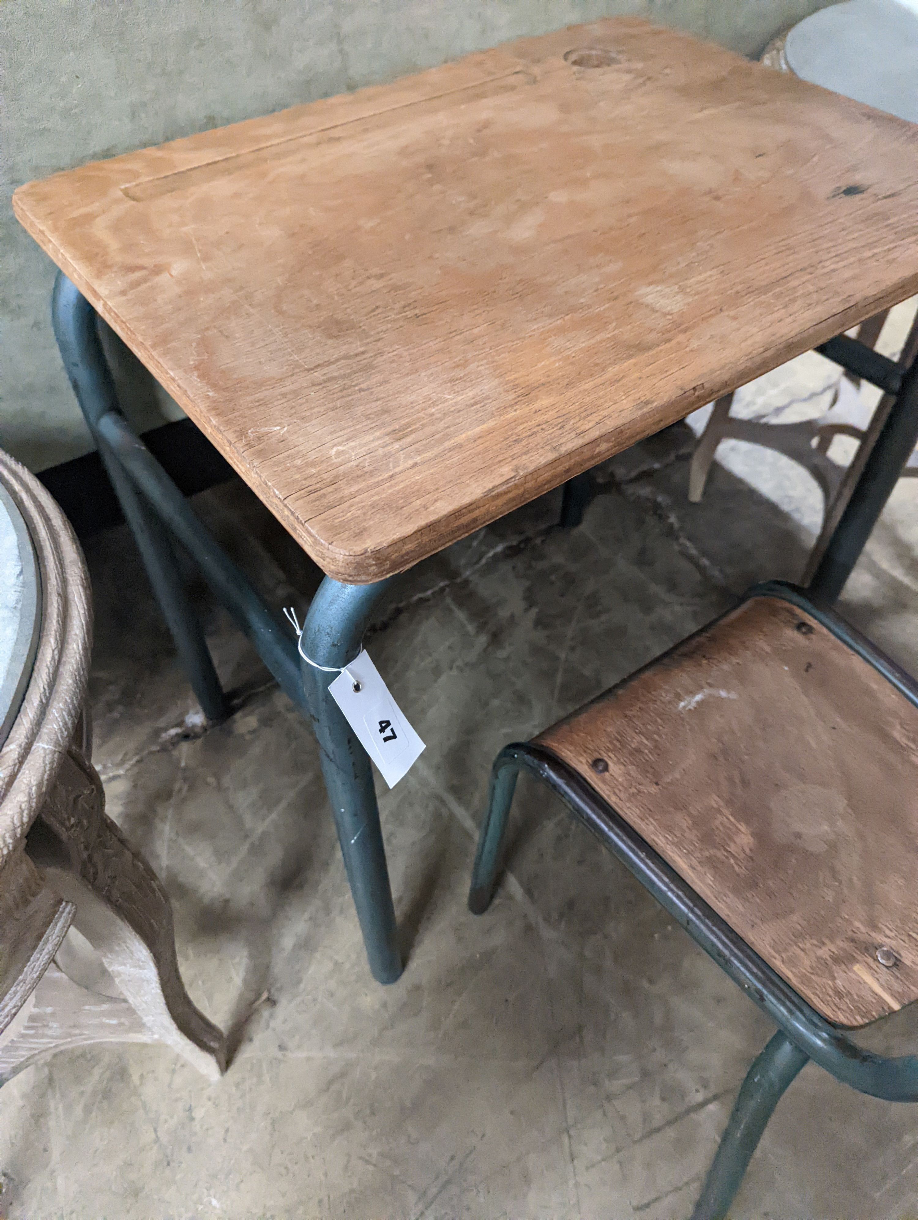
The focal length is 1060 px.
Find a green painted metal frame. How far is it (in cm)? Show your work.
Pixel: (251, 615)
Opposite edges: (56, 283), (397, 976)
Size in the image = √((397 - 56)² + (976 - 283)²) = 772 px
Physical size ≈ 51.7 cm
Distance = focal length · physical size / size in the image = 1060 · 51.7 / 772 = 71.0 cm
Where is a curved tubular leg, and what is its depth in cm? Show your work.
Pixel: (128, 495)
Opposite edges: (59, 272), (216, 719)
Size in the image = √((216 - 59)² + (719 - 272)²) = 474 px
Physical size ≈ 35.9 cm
Distance = focal length · physical size / size in the image = 1060 · 35.9 / 474 = 80.3 cm
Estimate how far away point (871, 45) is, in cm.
102.7
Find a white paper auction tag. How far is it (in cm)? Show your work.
Pixel: (376, 719)
Opposite edges: (348, 666), (405, 772)
Size in the image = √((405 - 348)² + (772 - 666)²) = 120 px
Physical size ≈ 6.6 cm
Distance = focal length · physical size / size in the image = 1060 · 6.6 / 120 = 58.3 cm
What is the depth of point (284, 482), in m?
0.501
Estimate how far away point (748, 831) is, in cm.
64.7
